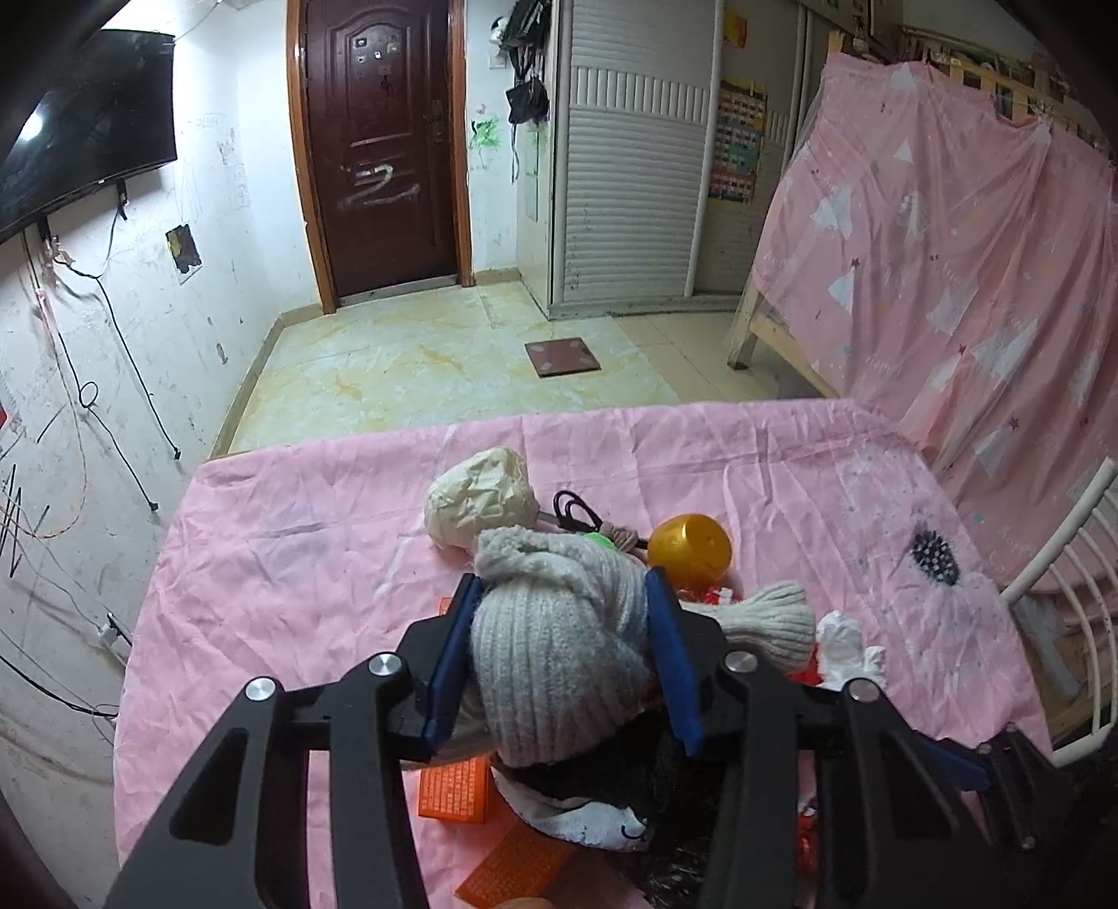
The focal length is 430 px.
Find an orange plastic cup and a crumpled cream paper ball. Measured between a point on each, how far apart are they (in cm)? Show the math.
Orange plastic cup: at (692, 551), depth ~ 18.5 cm
Crumpled cream paper ball: at (479, 504), depth ~ 19.2 cm
Gap across the image ~ 9.8 cm
Depth gap = 19.2 - 18.5 = 0.7 cm
Distance = sqrt(gap across the image**2 + depth gap**2) = sqrt(9.8**2 + 0.7**2) = 9.8 cm
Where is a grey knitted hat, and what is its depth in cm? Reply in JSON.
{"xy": [560, 665], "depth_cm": 9.0}
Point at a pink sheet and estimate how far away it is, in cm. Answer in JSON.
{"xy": [294, 560], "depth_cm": 19.8}
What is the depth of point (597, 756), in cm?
9.7
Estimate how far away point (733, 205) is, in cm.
177.3
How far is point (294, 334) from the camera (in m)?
1.933
